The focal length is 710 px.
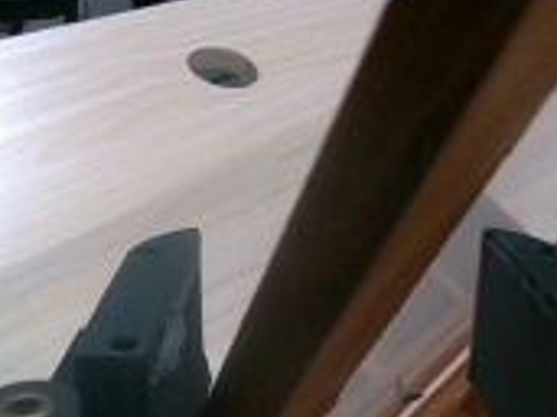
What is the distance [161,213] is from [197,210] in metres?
0.020

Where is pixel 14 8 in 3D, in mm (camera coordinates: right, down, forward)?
(-369, -279, 994)

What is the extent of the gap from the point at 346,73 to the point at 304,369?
1.540 ft

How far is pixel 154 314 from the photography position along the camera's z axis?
78mm

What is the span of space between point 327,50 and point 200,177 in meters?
0.197

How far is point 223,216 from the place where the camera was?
377 millimetres

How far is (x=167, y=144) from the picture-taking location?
41.1 centimetres

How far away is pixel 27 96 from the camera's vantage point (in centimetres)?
41.0

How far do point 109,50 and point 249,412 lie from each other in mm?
424

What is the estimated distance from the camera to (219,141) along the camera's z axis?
16.73 inches

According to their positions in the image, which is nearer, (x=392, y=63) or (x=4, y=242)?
(x=392, y=63)

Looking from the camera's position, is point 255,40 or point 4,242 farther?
point 255,40

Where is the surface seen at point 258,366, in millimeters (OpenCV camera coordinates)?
(-2, 17, 75)

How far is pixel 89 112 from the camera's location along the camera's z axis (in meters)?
0.414

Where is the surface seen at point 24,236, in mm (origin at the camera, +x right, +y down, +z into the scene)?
(-120, 13, 332)

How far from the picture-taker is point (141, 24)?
50.2 centimetres

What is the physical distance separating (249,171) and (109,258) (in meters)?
0.109

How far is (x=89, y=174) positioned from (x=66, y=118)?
0.048 metres

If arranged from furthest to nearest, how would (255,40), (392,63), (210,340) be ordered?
(255,40) > (210,340) > (392,63)

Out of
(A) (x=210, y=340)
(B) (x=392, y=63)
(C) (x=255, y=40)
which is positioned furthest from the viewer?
(C) (x=255, y=40)

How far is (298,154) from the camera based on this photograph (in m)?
0.435

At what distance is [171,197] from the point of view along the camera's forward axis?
378 mm
